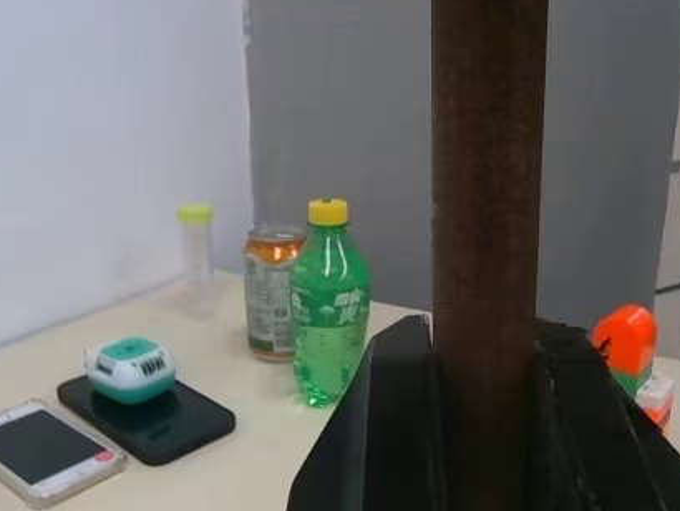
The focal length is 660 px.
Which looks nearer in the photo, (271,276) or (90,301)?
(271,276)

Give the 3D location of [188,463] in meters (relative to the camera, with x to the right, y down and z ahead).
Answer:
(-0.103, 0.143, 0.457)

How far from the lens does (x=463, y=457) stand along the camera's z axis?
8.0cm

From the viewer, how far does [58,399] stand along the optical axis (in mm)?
539

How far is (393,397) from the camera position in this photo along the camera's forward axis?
7.3 cm

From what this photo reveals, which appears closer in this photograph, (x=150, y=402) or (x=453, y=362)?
(x=453, y=362)

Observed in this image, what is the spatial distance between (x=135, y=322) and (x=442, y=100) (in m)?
0.67

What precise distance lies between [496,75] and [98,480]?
43.9 centimetres

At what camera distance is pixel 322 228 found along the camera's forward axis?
488mm

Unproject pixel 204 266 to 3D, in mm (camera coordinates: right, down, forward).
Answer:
(-137, 12, 693)

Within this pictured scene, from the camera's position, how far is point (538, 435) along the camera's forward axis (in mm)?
75

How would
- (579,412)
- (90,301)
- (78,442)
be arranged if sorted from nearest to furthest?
(579,412)
(78,442)
(90,301)

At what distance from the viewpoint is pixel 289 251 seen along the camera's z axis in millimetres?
567

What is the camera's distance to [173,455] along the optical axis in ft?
1.51

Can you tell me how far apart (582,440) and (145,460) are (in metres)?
0.44

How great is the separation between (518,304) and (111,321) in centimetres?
68.1

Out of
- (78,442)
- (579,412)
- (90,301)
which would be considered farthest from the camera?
(90,301)

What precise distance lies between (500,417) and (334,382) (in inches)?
17.62

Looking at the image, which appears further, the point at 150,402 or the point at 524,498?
the point at 150,402

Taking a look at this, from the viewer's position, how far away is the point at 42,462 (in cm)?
44.9

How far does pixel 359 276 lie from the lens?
0.50 metres

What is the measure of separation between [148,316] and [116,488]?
302mm

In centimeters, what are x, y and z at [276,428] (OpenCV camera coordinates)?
(-4.7, 13.0, 49.3)
